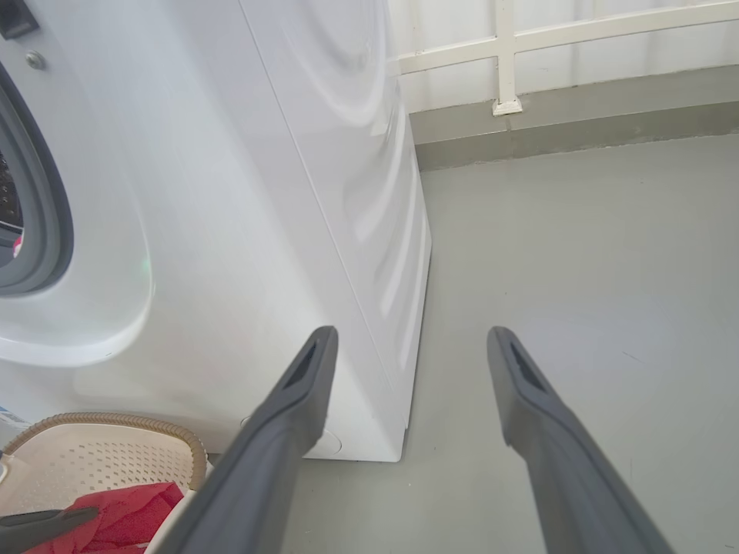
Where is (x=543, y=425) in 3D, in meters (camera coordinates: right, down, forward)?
(0.035, 0.030, 0.073)

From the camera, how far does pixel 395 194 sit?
0.43m

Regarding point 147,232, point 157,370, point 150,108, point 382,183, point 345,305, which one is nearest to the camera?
point 150,108

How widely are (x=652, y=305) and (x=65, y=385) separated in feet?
2.20

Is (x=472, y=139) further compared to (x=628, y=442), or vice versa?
(x=472, y=139)

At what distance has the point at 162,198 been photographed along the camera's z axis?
20.3 centimetres

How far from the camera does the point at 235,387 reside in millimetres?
325

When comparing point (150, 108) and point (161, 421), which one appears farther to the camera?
point (161, 421)

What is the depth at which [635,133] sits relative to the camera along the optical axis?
2.393 ft

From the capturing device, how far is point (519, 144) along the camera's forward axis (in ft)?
2.59

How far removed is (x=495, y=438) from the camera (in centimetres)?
38.7

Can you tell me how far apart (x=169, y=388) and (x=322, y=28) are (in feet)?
1.06

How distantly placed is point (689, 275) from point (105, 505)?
0.70 m

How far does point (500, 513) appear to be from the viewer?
33.3 centimetres

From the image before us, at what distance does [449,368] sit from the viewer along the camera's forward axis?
1.547ft

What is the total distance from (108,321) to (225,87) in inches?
9.70

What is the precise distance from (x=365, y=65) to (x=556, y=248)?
413 millimetres

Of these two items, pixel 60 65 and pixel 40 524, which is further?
pixel 40 524

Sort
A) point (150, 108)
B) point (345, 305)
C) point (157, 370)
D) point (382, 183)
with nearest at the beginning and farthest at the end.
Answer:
1. point (150, 108)
2. point (345, 305)
3. point (157, 370)
4. point (382, 183)

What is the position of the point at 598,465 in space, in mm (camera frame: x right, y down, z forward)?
(40, 33, 62)

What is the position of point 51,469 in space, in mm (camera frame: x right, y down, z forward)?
(-354, 215, 432)

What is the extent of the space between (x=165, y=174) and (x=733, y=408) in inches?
20.03

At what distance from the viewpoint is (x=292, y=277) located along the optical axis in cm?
22.0
